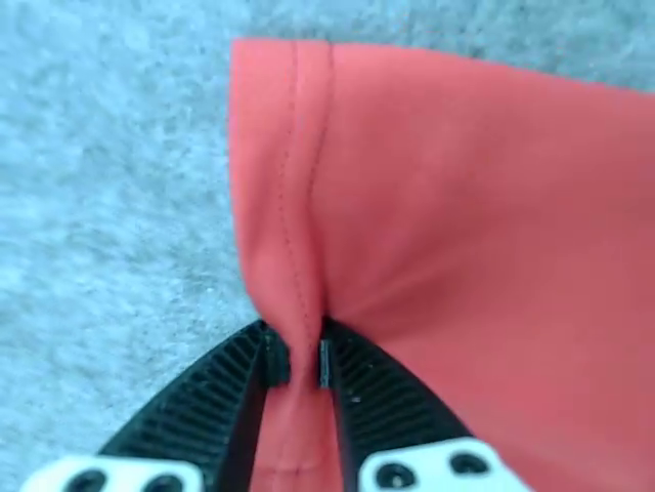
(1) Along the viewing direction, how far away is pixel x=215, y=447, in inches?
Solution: 3.3in
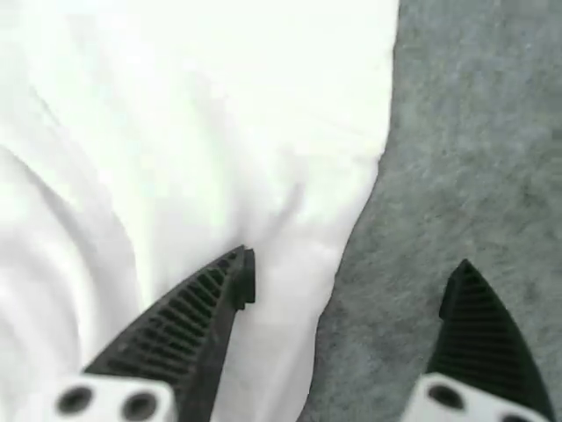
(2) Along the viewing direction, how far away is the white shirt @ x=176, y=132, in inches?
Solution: 5.2in
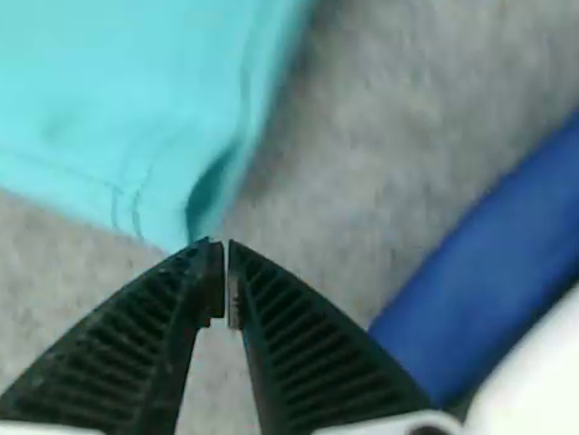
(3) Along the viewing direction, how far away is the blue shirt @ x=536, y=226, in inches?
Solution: 6.4in
